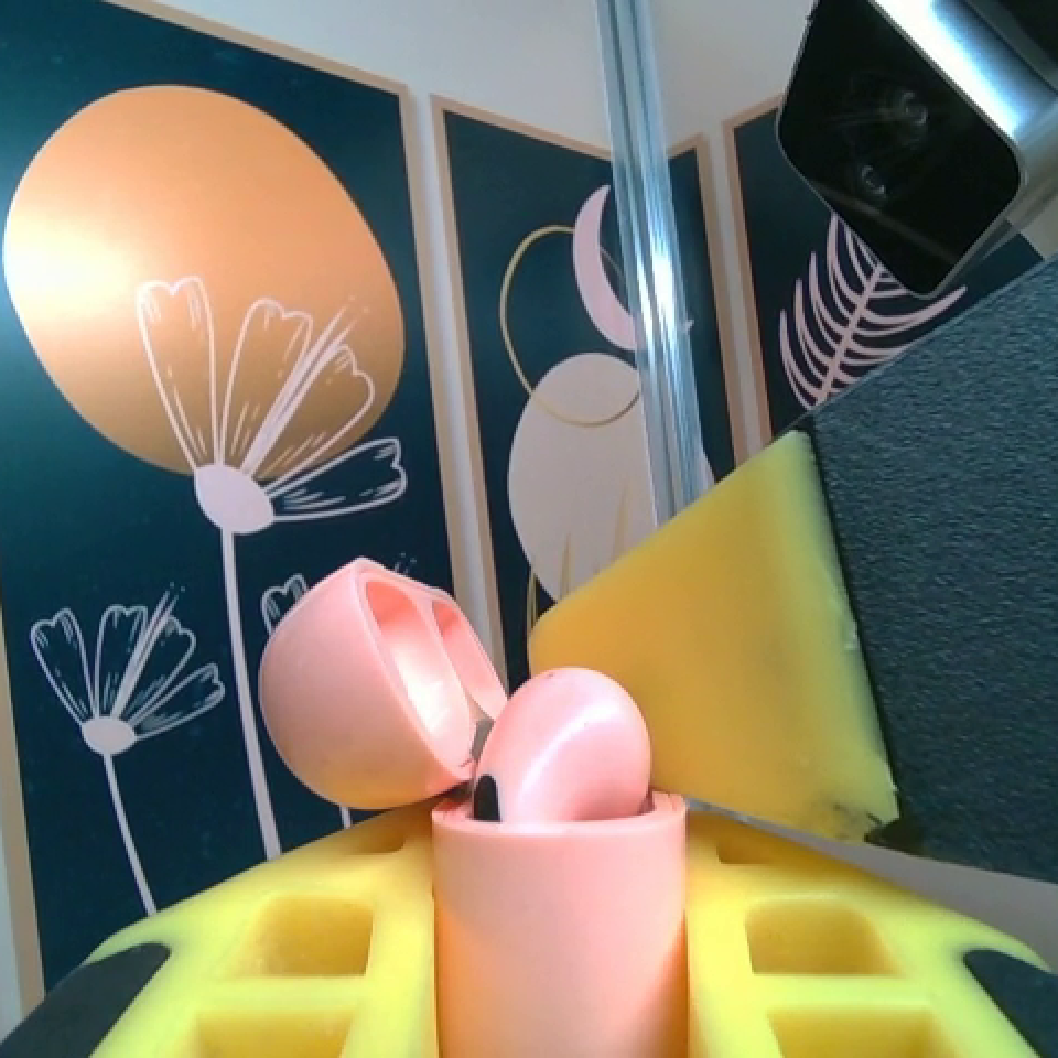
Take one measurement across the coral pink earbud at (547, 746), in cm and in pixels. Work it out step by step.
Real size ≈ 1.5 cm
Opposite edges: (483, 746), (649, 746)
Apparent size = 649 − 483 = 166 px
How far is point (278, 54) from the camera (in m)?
0.617
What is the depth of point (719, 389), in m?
0.840
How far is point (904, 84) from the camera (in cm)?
12.0
